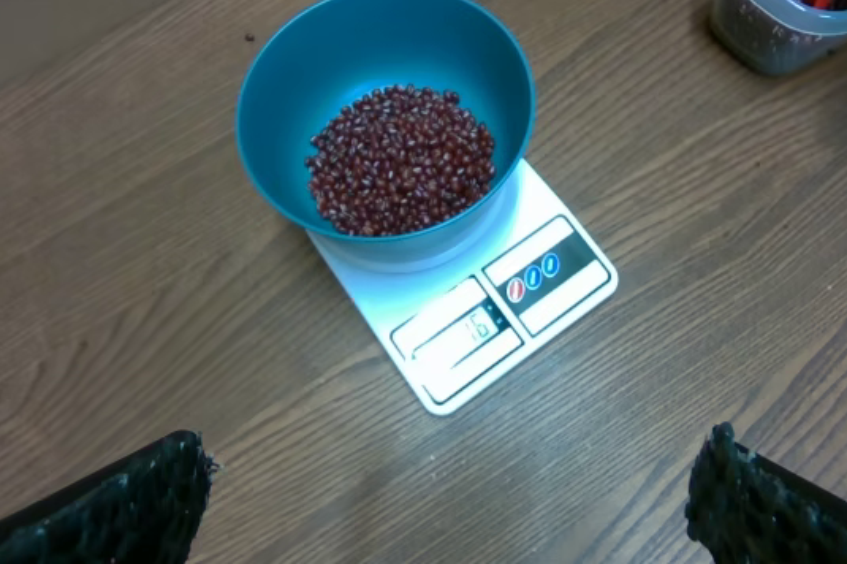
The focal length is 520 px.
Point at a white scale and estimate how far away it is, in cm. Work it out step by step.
Location: (464, 309)
Opposite edges: (372, 328), (559, 201)
Apparent size = sqrt((559 - 372)^2 + (328 - 201)^2) = 226 px
True size: about 15.1 cm
Distance from the camera = focal length * true size / apparent size = 520 * 15.1 / 226 = 34.7 cm
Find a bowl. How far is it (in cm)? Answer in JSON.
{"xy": [369, 41], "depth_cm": 33.7}
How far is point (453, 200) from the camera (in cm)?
31.6
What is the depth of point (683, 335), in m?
0.339
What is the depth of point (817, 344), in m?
0.332
